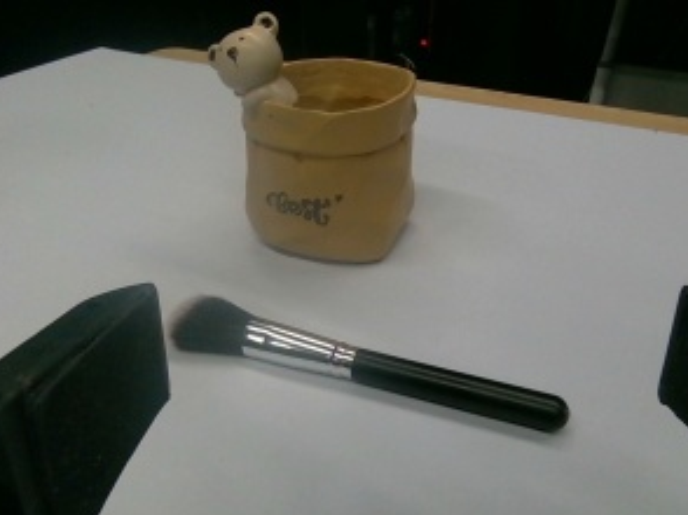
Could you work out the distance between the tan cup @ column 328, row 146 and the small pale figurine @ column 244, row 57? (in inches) It comes to 1.8 inches.
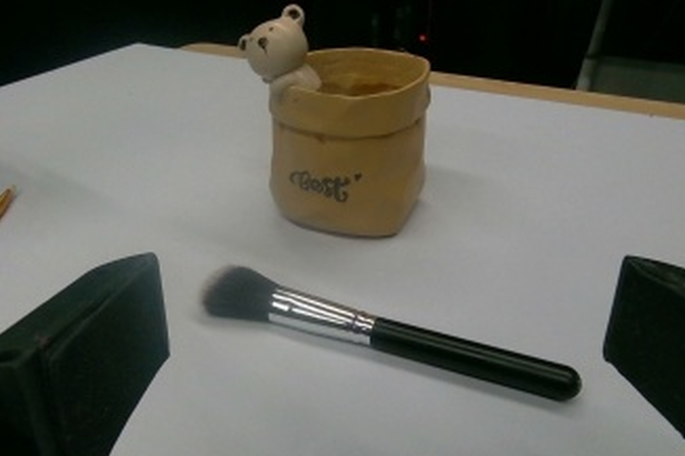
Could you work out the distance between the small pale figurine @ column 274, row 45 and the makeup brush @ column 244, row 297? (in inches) It comes to 4.2 inches.
